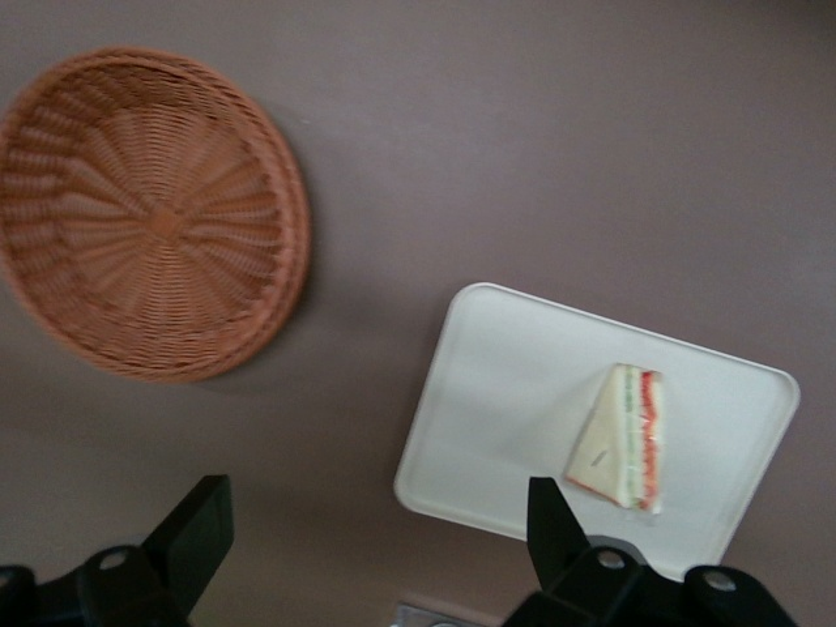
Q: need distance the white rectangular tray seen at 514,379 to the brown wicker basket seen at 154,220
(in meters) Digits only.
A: 0.392
